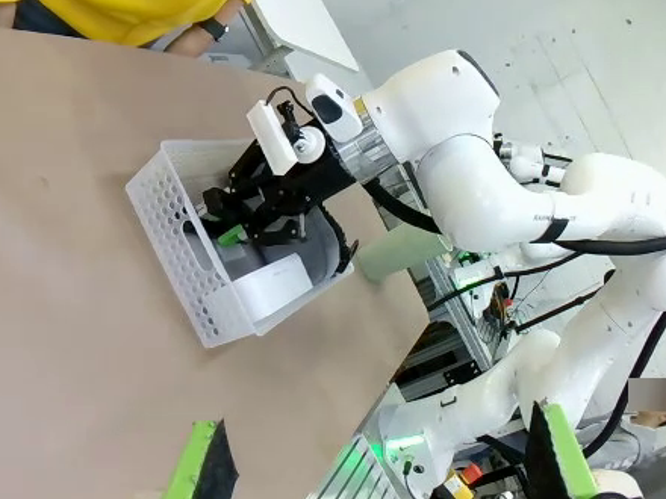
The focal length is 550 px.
### Taking the basket located at [189, 253] as the reference, how far behind it is the spot at pixel [274, 15] in depth (centimetres)? A rough figure will do. Reply in plain English.
Relative to the camera, the spot at pixel [274, 15] is deeper than the basket located at [189, 253] by 70 cm.

### Taking the spot at pixel [462, 194] as the reference, how far behind it is the spot at pixel [568, 67] in depth (centimetres)? A rough figure will do. Reply in plain English.
Relative to the camera, the spot at pixel [568, 67] is deeper than the spot at pixel [462, 194] by 205 cm.

### Taking the spot at pixel [197, 105] as the reference, how far behind it is the spot at pixel [423, 448] in depth (centimetres)? A rough figure will do. Reply in plain English.
Relative to the camera, the spot at pixel [423, 448] is deeper than the spot at pixel [197, 105] by 25 cm.

### Taking the spot at pixel [76, 277] as the reference, how far behind it is the spot at pixel [109, 102] in depth (centimetres)? A rough figure will do. Reply in plain English.
Relative to the camera, the spot at pixel [109, 102] is deeper than the spot at pixel [76, 277] by 14 cm.

### Distance from the spot at pixel [568, 67] to the basket located at [189, 253] (centimetres)? A rough figure will do. Reply in plain English.
The vector from the basket located at [189, 253] to the spot at pixel [568, 67] has a length of 267 cm.

### How far is the spot at pixel [109, 102] from the spot at pixel [423, 448] (centimetres)? A rough figure will do. Reply in plain English.
A straight line from the spot at pixel [109, 102] to the spot at pixel [423, 448] would be 82 cm long.

